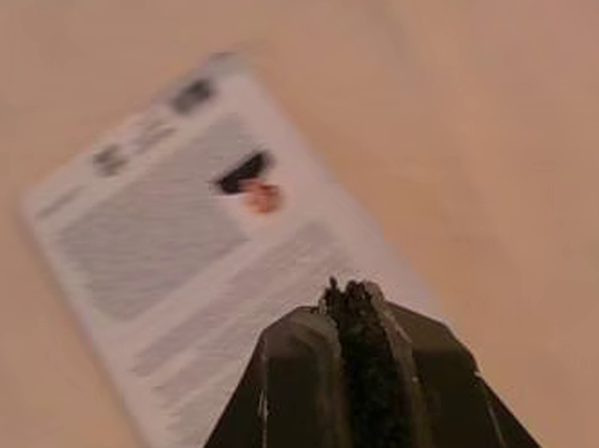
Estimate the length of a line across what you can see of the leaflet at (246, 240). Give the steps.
Physical size ≈ 12.4 cm
Opposite edges: (94, 341), (334, 182)
Size in pixels = sqrt((334 - 94)^2 + (341 - 182)^2) = 288 px
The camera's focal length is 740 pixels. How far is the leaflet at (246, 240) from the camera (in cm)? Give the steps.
Distance = focal length * physical size / size in pixels = 740 * 12.4 / 288 = 31.9 cm
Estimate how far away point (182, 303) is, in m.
0.309
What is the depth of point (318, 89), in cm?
34.5
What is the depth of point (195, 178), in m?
0.330
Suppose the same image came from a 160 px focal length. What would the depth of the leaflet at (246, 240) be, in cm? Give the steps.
Distance = focal length * physical size / size in pixels = 160 * 12.4 / 288 = 6.9 cm
